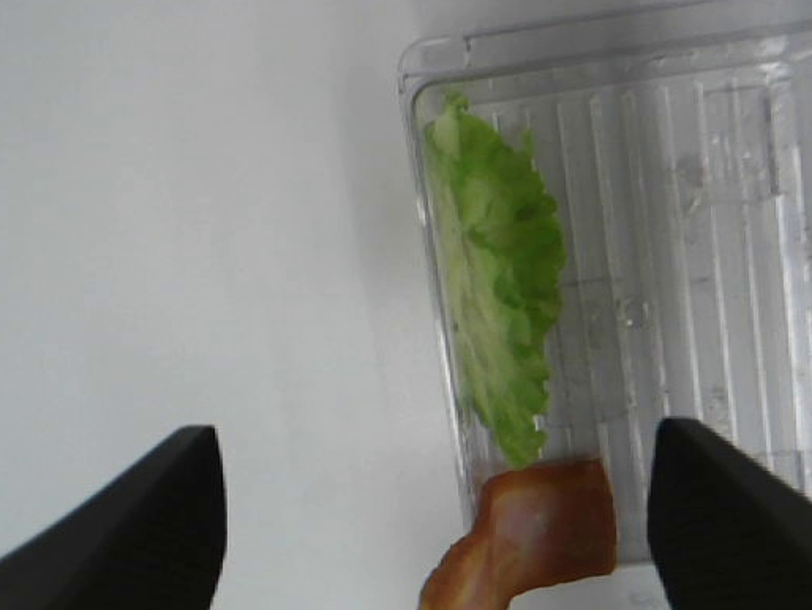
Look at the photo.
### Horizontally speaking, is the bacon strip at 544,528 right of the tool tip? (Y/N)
Y

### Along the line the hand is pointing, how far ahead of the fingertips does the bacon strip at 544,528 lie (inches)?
5 inches.

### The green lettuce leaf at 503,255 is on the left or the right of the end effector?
Hmm, right.

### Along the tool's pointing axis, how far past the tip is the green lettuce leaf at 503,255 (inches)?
The green lettuce leaf at 503,255: 3 inches.

